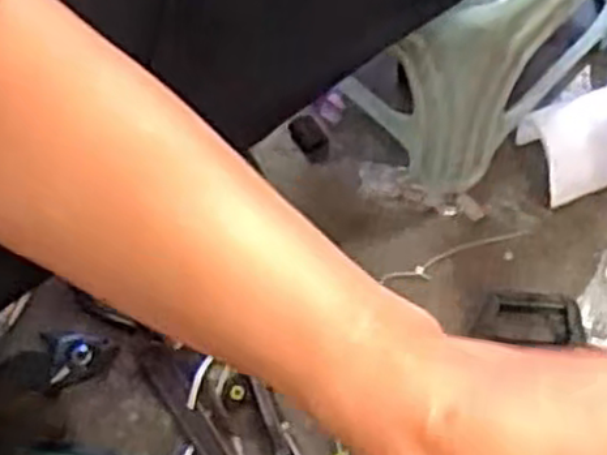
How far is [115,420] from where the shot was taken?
85.2 cm

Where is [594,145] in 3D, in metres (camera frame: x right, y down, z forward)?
(0.264, -0.075, 0.849)

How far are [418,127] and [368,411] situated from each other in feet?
1.862

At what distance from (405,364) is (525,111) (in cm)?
62.1

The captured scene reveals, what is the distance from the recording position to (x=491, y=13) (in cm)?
72.9

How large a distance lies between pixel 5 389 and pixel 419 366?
23.66 inches

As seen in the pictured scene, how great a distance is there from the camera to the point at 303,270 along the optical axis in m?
0.315

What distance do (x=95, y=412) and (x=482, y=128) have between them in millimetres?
421

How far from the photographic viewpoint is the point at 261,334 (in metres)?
0.305

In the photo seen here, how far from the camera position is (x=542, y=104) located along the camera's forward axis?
2.925 ft

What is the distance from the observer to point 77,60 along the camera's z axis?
35.3cm

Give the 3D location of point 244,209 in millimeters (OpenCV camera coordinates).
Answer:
(-20, -6, 333)

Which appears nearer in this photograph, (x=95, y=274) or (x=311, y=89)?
(x=95, y=274)

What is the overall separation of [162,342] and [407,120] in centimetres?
29.8

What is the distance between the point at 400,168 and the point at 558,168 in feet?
0.483

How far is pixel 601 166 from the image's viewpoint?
86.4cm

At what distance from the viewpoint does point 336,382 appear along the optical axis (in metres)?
0.287

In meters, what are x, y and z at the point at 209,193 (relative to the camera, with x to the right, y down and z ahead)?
(-0.032, -0.012, 0.334)

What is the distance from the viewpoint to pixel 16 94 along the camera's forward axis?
333mm
